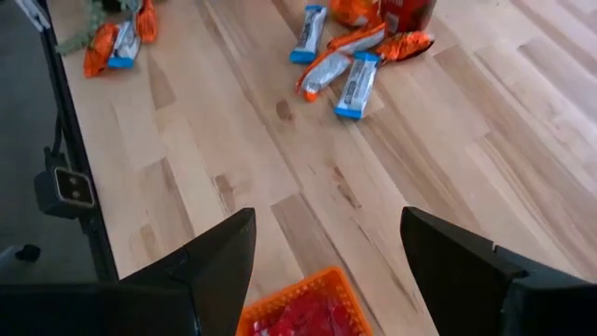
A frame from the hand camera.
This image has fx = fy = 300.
In 3D, how far are the fingertips from the orange candy packet @ (407, 45)? Report lengths in inches.
Answer:
12.9
Ignoring left-right and up-down, how far ahead of the fingers along the gripper's axis is the orange basket @ (328, 283)? Report lengths in inches.
Answer:
4.9
